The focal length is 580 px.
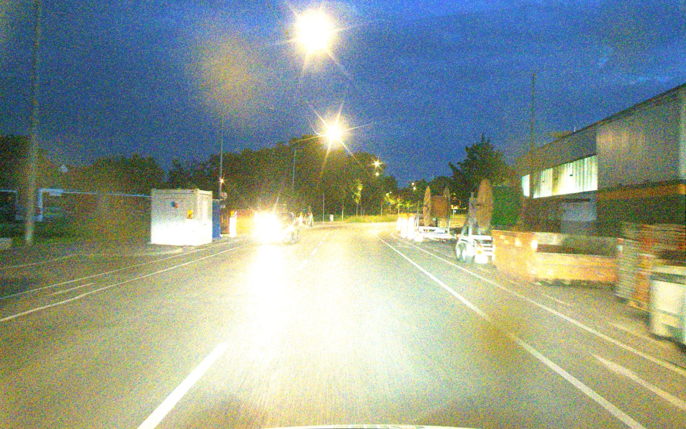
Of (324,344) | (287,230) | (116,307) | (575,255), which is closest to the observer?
(324,344)

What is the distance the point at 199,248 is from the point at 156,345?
689 inches

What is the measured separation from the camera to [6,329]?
7973 millimetres

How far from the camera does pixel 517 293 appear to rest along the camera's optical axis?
11.9 m

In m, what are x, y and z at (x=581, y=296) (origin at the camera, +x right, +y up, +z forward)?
(4.77, -1.67, 11.79)

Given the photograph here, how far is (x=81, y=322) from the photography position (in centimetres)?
845

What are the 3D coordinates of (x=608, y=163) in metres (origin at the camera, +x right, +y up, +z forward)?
(10.91, 1.89, 24.22)

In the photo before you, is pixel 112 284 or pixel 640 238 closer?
pixel 640 238

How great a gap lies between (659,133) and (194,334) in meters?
18.8

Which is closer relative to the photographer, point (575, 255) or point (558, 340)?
point (558, 340)

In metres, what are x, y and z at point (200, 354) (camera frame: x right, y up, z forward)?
(-1.65, -1.52, 6.42)

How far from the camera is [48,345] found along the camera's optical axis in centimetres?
699

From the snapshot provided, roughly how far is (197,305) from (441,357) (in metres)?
4.84

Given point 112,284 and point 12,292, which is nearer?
point 12,292

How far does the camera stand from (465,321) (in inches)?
340

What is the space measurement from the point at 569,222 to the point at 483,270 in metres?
13.9

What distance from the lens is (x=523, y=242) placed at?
48.3ft

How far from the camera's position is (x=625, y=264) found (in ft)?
36.8

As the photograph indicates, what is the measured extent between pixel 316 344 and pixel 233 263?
35.1 feet

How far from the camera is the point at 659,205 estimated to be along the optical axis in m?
20.5

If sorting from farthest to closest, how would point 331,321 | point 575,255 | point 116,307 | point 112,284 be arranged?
1. point 575,255
2. point 112,284
3. point 116,307
4. point 331,321

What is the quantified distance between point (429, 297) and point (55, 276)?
30.7 ft

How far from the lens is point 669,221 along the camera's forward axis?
19807 mm
